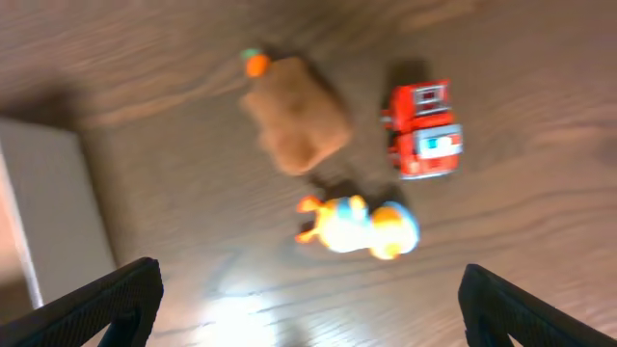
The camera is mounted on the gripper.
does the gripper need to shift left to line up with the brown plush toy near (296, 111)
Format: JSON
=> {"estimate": true}
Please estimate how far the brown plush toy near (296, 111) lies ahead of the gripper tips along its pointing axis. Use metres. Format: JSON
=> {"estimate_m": 0.216}
